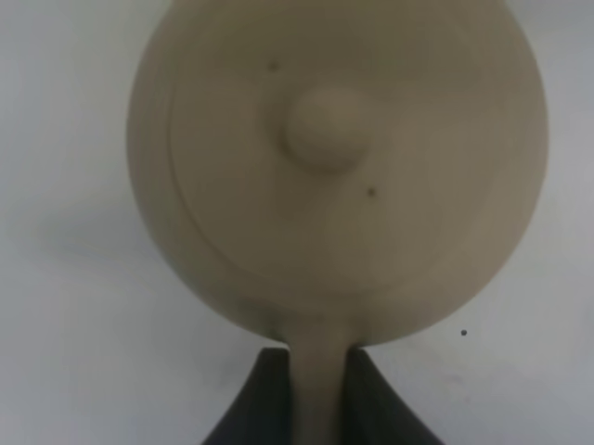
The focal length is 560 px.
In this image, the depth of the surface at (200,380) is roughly 22.8 cm.
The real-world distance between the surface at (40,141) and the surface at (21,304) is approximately 7.0 cm.
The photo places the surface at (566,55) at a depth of 20.5 cm.
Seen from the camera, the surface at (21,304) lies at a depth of 24.3 cm.
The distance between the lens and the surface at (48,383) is 24.4 cm.
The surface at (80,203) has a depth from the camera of 23.5 cm.
